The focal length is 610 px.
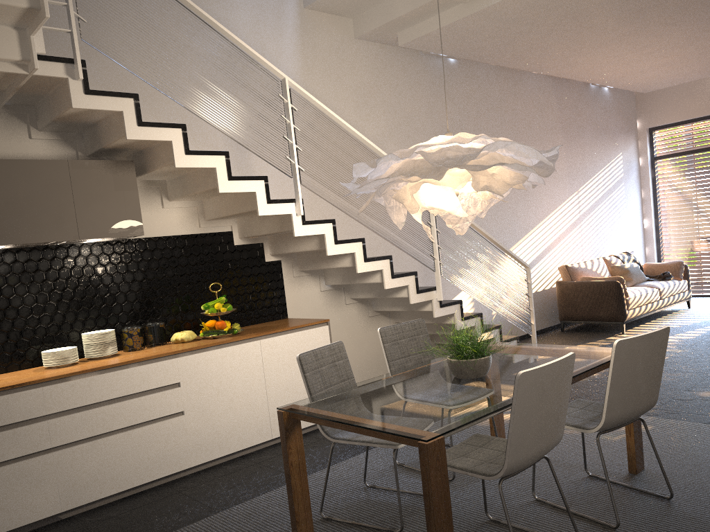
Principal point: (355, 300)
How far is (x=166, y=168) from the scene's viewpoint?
4.28m

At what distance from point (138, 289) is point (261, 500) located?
76.4 inches

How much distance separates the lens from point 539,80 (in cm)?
846

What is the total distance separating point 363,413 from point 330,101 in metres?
4.03

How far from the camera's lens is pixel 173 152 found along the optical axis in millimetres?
3946

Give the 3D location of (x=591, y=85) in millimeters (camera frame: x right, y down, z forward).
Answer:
(3635, -3292, 9426)

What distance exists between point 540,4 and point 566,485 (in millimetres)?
4211

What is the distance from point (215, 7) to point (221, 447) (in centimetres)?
360

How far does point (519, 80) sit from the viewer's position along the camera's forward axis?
8136mm

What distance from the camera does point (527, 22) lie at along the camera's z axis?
5.90m

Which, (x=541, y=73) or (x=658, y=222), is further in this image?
(x=658, y=222)

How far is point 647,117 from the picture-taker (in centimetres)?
1033

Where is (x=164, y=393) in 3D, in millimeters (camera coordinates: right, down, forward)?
(-1299, 638, 4191)

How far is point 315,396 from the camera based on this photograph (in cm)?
321

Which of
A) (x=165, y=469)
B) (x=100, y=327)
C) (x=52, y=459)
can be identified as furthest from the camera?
(x=100, y=327)

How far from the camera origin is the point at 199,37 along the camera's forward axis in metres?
4.02

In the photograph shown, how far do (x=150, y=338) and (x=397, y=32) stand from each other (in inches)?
153

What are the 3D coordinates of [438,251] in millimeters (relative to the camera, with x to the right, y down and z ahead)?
(761, -437, 5596)

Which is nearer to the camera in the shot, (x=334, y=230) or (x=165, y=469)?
(x=165, y=469)

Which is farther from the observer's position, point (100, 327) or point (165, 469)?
point (100, 327)

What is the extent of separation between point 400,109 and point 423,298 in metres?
2.33

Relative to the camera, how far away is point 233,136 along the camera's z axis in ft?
13.7

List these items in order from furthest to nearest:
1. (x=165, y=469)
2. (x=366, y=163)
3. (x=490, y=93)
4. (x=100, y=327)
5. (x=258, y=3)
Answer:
1. (x=490, y=93)
2. (x=258, y=3)
3. (x=100, y=327)
4. (x=165, y=469)
5. (x=366, y=163)
